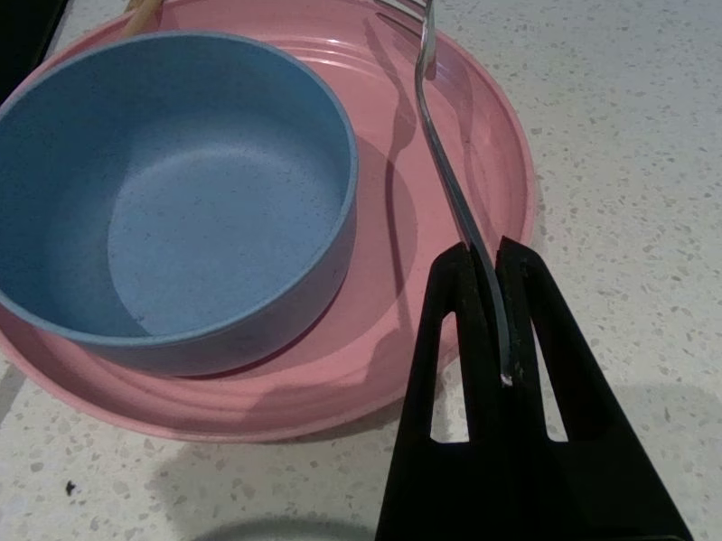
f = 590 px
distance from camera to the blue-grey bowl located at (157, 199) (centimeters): 25
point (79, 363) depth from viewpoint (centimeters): 22
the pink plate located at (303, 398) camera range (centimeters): 21
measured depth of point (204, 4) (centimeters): 28
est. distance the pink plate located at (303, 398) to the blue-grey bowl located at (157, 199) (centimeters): 10
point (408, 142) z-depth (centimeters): 27
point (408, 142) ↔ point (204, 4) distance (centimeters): 11
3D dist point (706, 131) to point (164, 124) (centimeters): 25
